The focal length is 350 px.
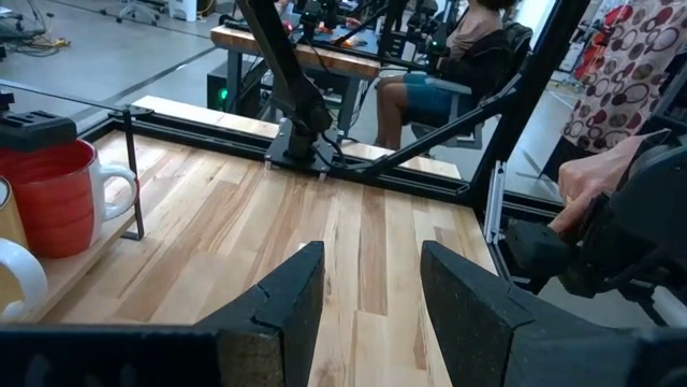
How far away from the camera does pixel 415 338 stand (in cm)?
42.4

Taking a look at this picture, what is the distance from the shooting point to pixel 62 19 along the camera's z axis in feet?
13.836

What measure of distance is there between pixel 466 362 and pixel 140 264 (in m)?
0.453

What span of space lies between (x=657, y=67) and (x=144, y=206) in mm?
2962

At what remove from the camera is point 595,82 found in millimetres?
2731

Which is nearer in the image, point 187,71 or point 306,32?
point 306,32

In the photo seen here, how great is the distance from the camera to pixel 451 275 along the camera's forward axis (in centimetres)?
8.2

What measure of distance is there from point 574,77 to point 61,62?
6.648m

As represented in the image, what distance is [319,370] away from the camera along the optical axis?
366mm

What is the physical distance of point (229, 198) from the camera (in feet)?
1.884

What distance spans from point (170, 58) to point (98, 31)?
1.130m

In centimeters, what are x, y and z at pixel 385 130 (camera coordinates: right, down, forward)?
(25.3, -41.5, 219.1)

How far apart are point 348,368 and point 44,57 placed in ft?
13.880

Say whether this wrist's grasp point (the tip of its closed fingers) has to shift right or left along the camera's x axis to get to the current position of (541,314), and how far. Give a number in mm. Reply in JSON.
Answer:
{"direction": "right", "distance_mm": 25}

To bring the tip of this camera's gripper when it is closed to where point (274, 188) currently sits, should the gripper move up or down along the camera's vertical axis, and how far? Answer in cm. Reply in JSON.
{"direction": "up", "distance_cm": 3.3}

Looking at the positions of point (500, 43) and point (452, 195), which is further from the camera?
point (500, 43)

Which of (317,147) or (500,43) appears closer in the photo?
(317,147)

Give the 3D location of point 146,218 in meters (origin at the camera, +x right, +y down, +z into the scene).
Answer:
(-0.286, 0.032, 0.497)

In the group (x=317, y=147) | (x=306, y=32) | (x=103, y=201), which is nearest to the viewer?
(x=103, y=201)

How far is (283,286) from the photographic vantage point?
0.242 feet

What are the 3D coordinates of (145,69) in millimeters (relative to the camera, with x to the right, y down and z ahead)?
(-2007, -1275, 3455)

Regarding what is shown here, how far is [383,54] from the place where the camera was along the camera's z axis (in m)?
1.804

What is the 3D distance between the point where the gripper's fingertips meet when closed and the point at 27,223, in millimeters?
359

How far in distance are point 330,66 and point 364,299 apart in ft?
4.714

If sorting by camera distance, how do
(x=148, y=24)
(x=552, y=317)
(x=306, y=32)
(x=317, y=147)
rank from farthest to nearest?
(x=148, y=24) → (x=306, y=32) → (x=317, y=147) → (x=552, y=317)

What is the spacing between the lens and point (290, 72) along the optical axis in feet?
1.805

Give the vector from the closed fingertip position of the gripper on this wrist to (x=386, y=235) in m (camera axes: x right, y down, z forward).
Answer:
(0.058, 0.046, 0.469)
